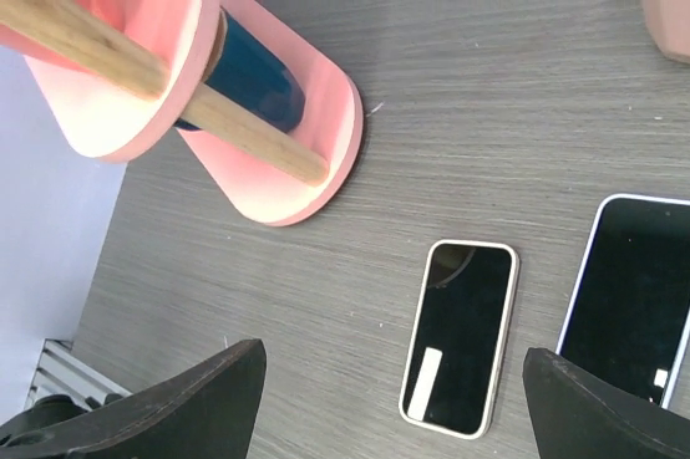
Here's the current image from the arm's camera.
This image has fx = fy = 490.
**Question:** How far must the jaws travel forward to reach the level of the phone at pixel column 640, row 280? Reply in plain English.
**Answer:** 132 millimetres from the fingertips.

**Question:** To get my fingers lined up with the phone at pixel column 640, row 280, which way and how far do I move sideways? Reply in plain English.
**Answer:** Probably 160 millimetres right.

